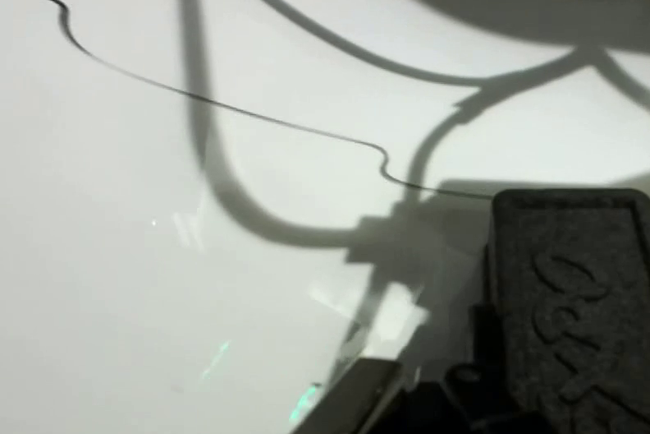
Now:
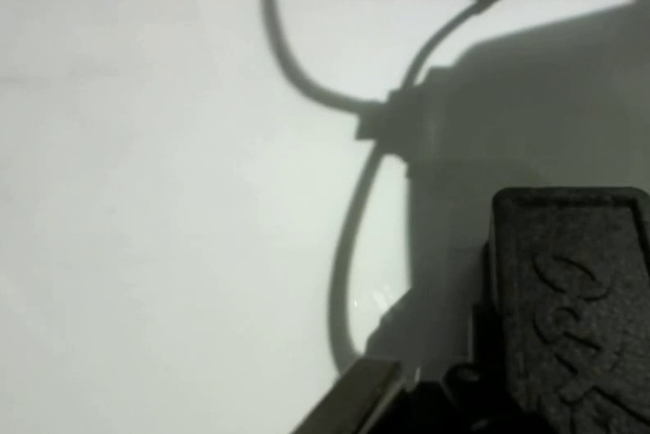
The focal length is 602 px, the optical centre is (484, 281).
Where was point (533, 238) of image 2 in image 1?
moved
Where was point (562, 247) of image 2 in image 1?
moved
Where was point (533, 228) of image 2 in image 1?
moved
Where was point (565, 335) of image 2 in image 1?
moved
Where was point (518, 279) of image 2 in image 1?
moved
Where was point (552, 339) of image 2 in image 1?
moved
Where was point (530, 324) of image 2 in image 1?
moved
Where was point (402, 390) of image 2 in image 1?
on the gripper
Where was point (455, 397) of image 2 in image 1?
on the gripper
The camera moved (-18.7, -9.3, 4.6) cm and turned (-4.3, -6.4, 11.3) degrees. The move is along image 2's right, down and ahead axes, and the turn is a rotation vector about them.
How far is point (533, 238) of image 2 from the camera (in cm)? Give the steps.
In image 1: it moved, so can't triangulate
Depth ~ 16.2 cm
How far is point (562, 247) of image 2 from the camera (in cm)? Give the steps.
In image 1: it moved, so can't triangulate
Depth ~ 16.0 cm
